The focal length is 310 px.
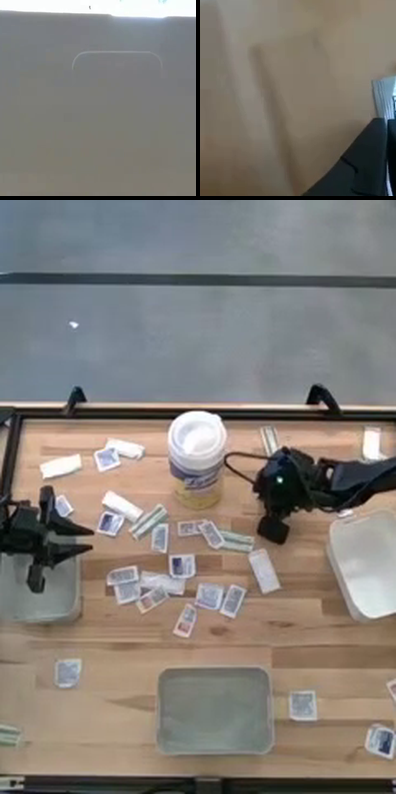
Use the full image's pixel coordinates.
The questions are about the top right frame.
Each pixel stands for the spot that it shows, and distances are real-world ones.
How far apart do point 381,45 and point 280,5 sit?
1.47 inches

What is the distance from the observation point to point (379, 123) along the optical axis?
0.098 metres

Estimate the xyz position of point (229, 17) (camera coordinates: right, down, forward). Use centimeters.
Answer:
(-2.2, -2.6, 10.6)

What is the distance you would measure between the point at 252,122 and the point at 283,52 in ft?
0.081

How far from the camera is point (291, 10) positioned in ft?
0.347

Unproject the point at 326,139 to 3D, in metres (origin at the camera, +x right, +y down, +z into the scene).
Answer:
(0.010, 0.013, 0.103)

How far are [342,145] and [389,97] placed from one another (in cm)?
2.3

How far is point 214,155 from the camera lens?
0.103 metres

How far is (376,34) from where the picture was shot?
0.105m

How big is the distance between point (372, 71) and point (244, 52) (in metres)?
0.043

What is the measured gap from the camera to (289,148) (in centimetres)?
10.3

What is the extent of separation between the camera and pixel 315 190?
0.062 metres

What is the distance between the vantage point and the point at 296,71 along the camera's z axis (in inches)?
4.11

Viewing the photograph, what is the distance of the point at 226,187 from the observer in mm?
102

